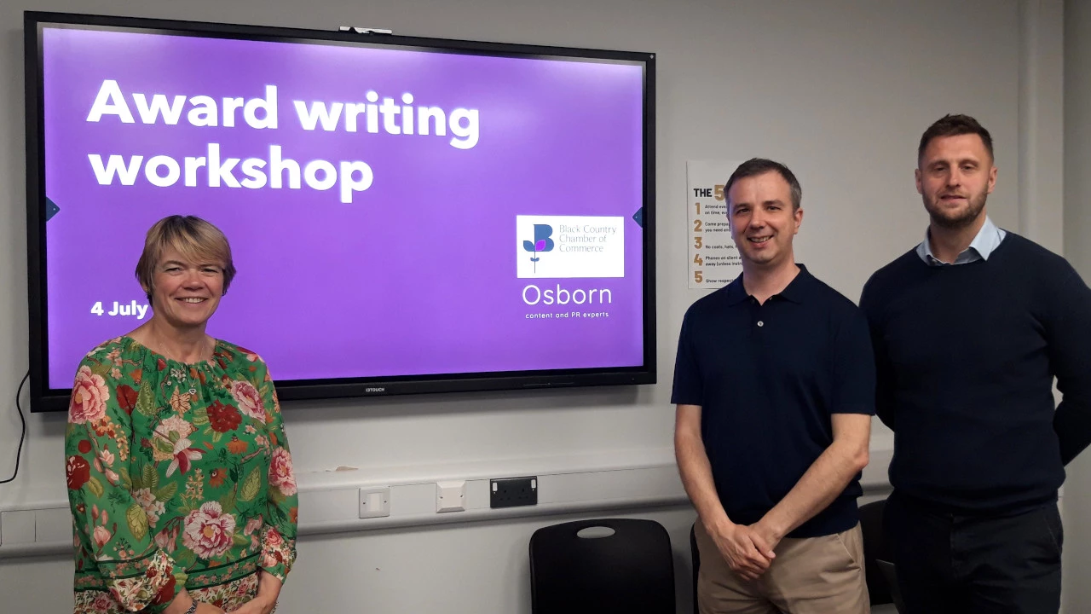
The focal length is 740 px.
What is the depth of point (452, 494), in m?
2.344
